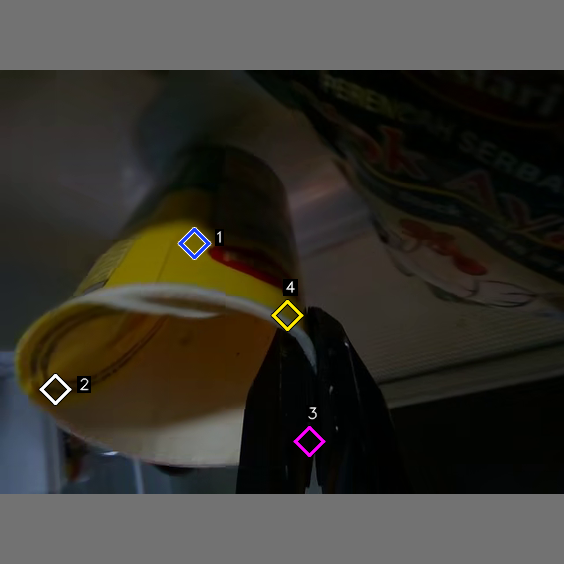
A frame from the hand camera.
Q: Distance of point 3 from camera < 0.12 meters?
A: yes
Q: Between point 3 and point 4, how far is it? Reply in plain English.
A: Looks like 0.027 meters.
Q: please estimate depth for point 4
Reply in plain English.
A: Its depth is about 0.082 meters.
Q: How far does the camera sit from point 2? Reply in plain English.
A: Point 2 sits about 0.094 meters away.
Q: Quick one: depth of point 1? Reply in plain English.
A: The depth is 0.093 meters.
